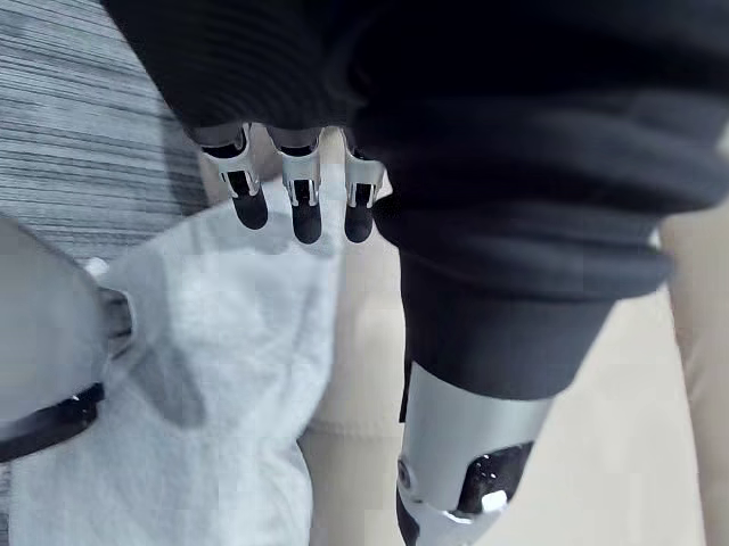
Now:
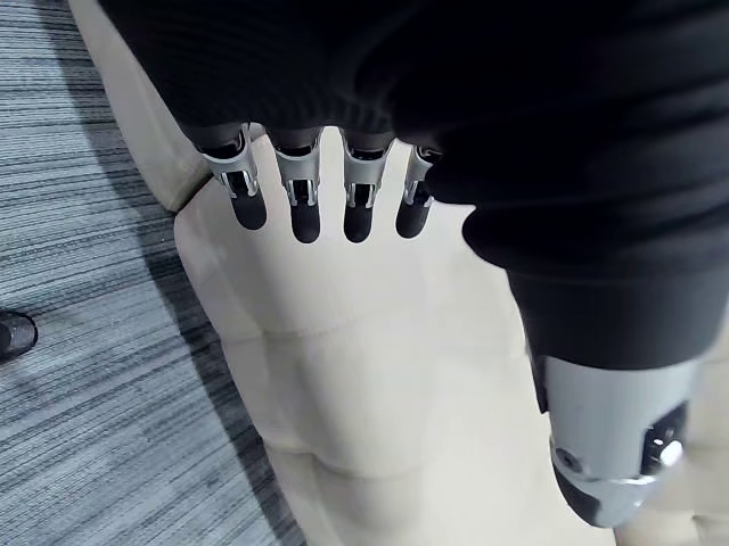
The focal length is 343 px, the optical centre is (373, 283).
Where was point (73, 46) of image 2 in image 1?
hidden
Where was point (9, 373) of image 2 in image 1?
out of view
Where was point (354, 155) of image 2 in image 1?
on the gripper
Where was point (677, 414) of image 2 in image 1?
on the gripper
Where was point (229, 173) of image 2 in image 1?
on the gripper
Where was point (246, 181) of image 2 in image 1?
on the gripper
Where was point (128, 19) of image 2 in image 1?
on the gripper
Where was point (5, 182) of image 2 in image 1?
[54, 154]
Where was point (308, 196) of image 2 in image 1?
on the gripper
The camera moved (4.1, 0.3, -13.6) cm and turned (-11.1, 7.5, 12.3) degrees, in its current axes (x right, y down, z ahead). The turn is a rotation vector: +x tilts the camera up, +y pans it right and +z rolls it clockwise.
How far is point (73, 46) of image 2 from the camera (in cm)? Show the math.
Same point in image 1: hidden, so can't triangulate
Depth ≈ 51.4 cm
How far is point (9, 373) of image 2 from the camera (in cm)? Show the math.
Same point in image 1: out of view, so can't triangulate
Depth ≈ 44.7 cm
